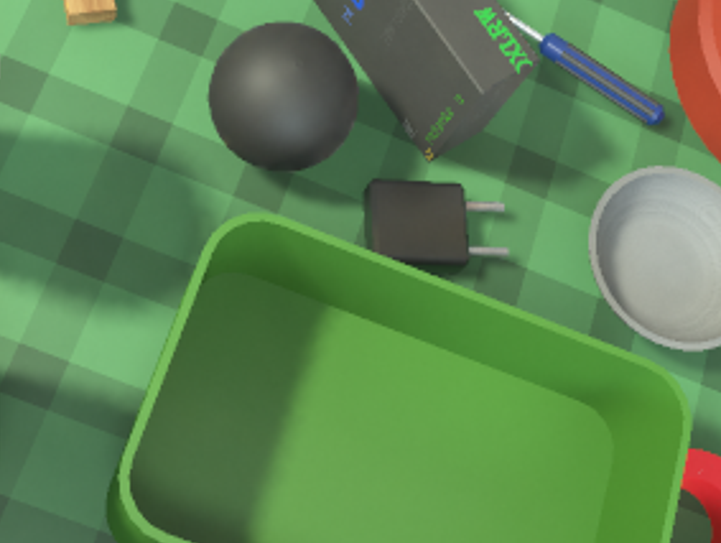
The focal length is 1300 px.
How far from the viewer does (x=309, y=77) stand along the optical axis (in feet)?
1.51

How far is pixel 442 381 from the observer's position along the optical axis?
1.627 ft

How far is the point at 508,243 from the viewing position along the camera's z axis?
524 millimetres

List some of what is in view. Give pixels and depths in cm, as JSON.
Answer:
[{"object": "bin", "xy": [406, 462], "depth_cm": 48.3}]

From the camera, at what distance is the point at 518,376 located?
50.2cm

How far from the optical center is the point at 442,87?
48.5 cm

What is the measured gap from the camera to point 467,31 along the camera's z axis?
470mm
